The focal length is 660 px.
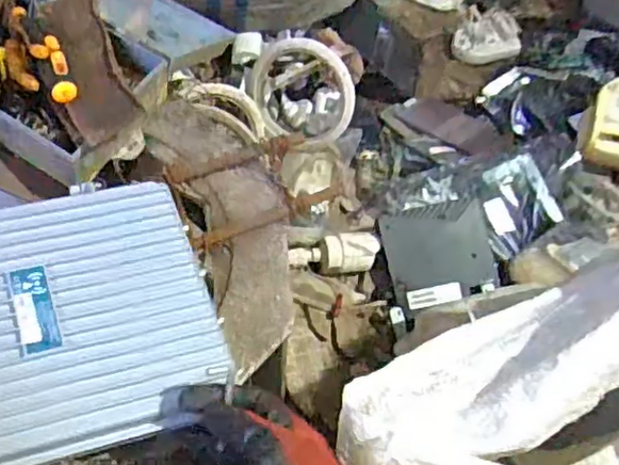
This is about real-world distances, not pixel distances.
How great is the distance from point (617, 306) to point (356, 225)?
54.7 cm

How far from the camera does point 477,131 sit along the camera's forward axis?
1.221 m

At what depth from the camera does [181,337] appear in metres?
0.491

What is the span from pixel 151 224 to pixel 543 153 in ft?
2.420

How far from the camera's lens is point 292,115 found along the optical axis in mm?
1111

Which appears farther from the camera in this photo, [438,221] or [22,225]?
[438,221]

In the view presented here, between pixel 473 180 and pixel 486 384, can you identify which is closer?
pixel 486 384

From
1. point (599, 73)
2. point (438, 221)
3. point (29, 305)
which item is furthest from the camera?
point (599, 73)

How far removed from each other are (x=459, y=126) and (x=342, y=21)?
0.901 ft

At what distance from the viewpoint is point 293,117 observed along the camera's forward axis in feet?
3.646

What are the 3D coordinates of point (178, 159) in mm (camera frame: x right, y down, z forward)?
(-137, -74, 661)

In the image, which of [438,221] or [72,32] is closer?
[72,32]

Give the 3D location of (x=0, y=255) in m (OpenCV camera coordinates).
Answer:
(-0.242, 0.017, 0.475)

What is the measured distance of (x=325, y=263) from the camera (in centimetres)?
100.7

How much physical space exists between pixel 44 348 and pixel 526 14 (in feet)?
4.135

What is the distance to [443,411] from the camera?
1.705ft

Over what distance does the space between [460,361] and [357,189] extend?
57.2 cm

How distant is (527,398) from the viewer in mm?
514

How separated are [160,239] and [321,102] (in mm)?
673

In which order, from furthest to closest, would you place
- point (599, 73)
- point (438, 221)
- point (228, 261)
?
point (599, 73)
point (438, 221)
point (228, 261)

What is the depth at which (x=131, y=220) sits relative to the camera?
529 millimetres

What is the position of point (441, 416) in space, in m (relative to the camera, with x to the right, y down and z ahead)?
(0.093, 0.138, 0.510)

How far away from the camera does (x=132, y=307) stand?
1.607 ft
